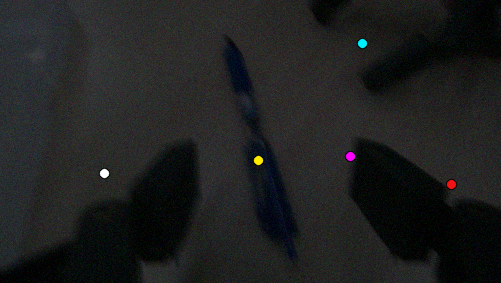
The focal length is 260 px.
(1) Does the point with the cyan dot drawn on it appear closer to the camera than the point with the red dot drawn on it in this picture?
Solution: No.
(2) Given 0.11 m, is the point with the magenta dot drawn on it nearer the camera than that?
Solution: No.
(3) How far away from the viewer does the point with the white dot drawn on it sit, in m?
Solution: 0.126 m.
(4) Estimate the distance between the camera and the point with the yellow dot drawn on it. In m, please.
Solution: 0.130 m.
